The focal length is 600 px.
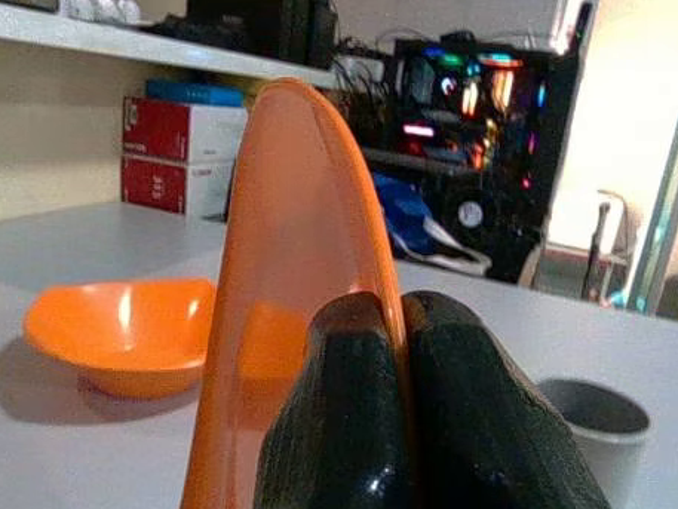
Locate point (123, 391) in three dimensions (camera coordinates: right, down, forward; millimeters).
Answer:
(-160, 102, 449)

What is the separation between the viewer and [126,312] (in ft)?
1.788

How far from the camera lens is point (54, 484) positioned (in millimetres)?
362

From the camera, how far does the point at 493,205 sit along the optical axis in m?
1.160

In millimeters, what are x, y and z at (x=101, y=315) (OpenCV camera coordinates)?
(-211, 54, 538)

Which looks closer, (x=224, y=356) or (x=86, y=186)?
(x=224, y=356)

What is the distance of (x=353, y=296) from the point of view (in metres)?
0.089

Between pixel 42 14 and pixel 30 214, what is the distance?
32.6 cm

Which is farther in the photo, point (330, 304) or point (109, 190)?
point (109, 190)

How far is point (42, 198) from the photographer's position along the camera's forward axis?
38.97 inches

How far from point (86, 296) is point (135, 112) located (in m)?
0.658

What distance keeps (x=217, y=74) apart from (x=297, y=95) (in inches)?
42.80

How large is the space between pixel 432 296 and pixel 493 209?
1.110 metres

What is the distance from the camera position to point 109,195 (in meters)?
1.122

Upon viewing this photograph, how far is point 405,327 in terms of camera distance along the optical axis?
83mm

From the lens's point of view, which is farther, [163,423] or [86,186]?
[86,186]

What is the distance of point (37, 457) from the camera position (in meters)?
0.383
